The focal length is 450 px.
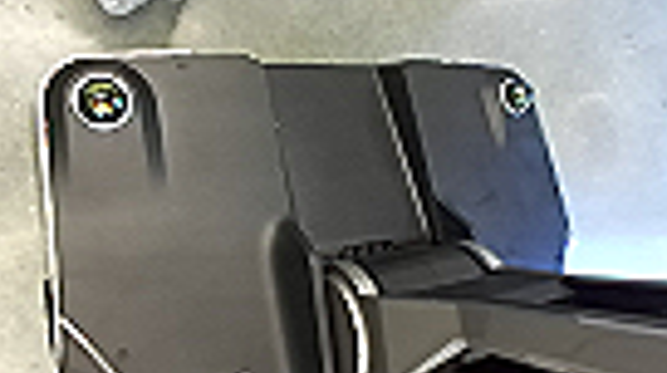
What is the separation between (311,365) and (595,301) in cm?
24.5

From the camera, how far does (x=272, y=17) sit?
84.9 centimetres

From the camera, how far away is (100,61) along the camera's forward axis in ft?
1.413

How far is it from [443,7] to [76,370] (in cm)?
100.3

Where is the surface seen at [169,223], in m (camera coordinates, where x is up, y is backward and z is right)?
(-0.036, -0.423, -0.160)

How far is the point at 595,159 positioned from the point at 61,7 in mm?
1264

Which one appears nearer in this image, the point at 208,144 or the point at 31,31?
the point at 208,144

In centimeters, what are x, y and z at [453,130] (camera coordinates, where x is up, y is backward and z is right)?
(7.6, -61.1, 16.0)

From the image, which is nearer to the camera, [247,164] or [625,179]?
[247,164]

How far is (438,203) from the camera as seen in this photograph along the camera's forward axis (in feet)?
1.868

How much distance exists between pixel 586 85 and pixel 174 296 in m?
1.234

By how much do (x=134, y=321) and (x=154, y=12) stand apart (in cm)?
56.0

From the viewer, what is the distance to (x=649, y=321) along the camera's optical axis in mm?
236

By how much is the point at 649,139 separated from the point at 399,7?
0.889m

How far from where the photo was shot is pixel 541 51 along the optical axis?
118.2cm

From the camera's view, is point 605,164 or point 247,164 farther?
point 605,164

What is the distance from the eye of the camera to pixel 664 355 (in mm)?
225

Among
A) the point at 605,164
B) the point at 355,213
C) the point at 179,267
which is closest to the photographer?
the point at 179,267

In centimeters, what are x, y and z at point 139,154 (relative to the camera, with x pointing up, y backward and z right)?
(3.1, -42.6, -18.9)

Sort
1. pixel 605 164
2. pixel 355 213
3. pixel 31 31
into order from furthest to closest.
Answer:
pixel 605 164 > pixel 31 31 > pixel 355 213

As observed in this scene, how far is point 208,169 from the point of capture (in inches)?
17.69

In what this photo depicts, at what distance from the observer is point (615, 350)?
0.243 metres

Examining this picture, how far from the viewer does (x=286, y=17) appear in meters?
0.864
